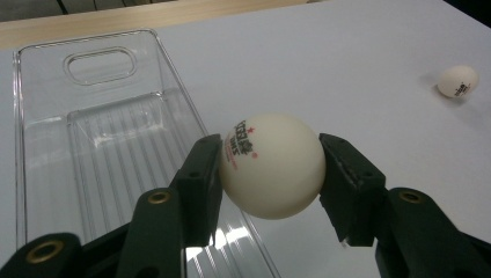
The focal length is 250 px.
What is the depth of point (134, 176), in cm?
21.4
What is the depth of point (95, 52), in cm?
20.8
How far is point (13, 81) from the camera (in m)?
0.259
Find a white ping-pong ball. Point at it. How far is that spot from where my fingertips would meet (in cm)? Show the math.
Where the fingertips would meet: at (267, 155), depth ≈ 11.4 cm
White ping-pong ball: at (459, 78), depth ≈ 30.1 cm
Ahead = object depth - fingertip depth = 30.1 - 11.4 = 18.7 cm
Right of the fingertips ≈ 24.8 cm
Down from the fingertips ≈ -8.1 cm
Distance = sqrt(ahead^2 + right^2 + down^2) = sqrt(18.7^2 + 24.8^2 + (-8.1)^2) = 32.1 cm
